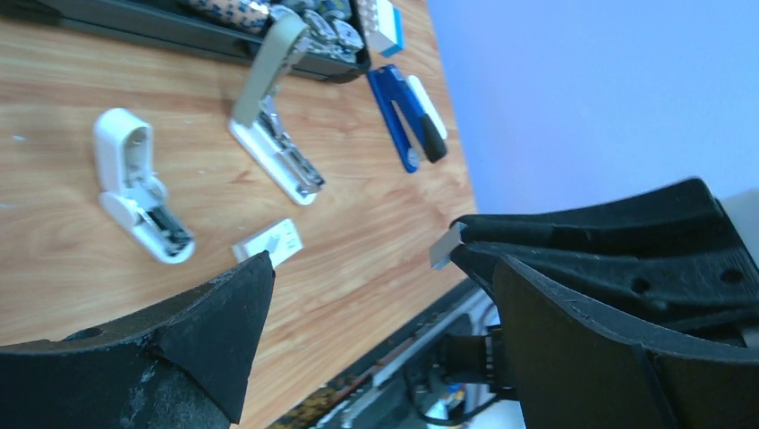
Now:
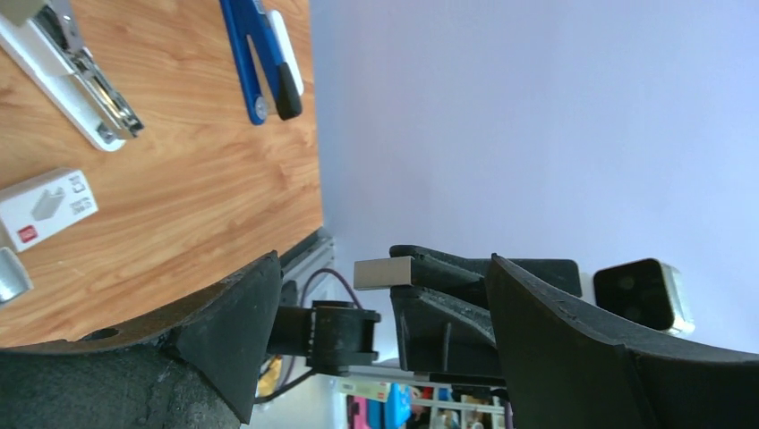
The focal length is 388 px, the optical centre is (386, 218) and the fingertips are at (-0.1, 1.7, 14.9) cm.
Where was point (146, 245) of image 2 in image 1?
[338, 276]
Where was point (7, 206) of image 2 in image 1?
[249, 246]
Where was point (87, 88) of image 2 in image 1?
[288, 161]
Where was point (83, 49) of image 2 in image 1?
[284, 134]
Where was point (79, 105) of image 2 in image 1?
[284, 174]
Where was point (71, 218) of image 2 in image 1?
[286, 253]
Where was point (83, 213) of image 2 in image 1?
[293, 249]
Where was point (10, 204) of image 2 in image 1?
[250, 244]
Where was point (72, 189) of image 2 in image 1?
[285, 232]
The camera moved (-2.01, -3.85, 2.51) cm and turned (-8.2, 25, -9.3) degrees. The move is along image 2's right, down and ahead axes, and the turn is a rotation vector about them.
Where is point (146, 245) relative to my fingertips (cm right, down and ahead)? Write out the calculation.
Same point in image 1: (338, 276)
Lens distortion: small
Without the rotation = (338, 276) rotated by (8.2, -25, 9.3) degrees = (139, 199)
Disparity in y = 199 − 245 = -46 px
Pixels from centre = 199 − 218 = -19 px
Depth = (focal length × move down − pixels from centre × move ahead) / disparity = (388 × (-3.85) − (-19) × 2.51) / (-46) = (-1493.8 − (-47.69)) / (-46) = -1446.11 / (-46) = 31.4 cm
Right of the camera ≈ -19.7 cm
Down from the camera ≈ 2.2 cm
Offset = (right, down, depth) − fingertips = (-19.7, 2.2, 31.4) − (-0.1, 1.7, 14.9) = (-19.6, 0.5, 16.5) cm
Between the fingers? no
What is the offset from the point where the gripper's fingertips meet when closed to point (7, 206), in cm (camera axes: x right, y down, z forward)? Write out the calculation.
Same point in image 1: (249, 246)
Lens distortion: small
Without the rotation = (249, 246) rotated by (8.2, -25, 9.3) degrees = (6, 143)
Disparity in y = 143 − 206 = -63 px
Pixels from centre = 143 − 218 = -75 px
Depth = (focal length × move down − pixels from centre × move ahead) / disparity = (388 × (-3.85) − (-75) × 2.51) / (-63) = (-1493.8 − (-188.25)) / (-63) = -1305.55 / (-63) = 20.7 cm
Right of the camera ≈ -20.5 cm
Down from the camera ≈ -0.6 cm
Offset = (right, down, depth) − fingertips = (-20.5, -0.6, 20.7) − (-0.1, 1.7, 14.9) = (-20.4, -2.3, 5.8) cm
Between the fingers? no
